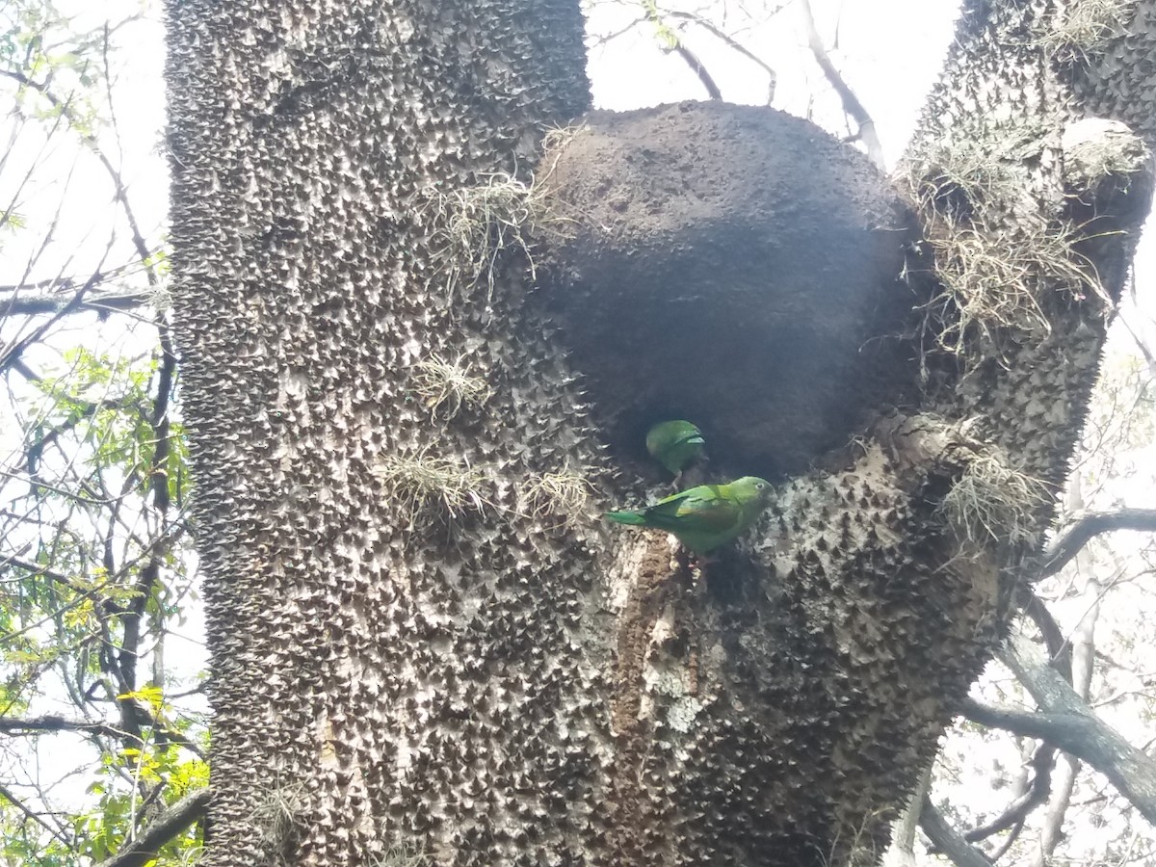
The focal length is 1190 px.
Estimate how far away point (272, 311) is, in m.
1.332
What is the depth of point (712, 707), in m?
1.143
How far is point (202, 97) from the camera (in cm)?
144.0
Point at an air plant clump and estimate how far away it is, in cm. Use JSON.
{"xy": [1005, 277], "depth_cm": 126.1}
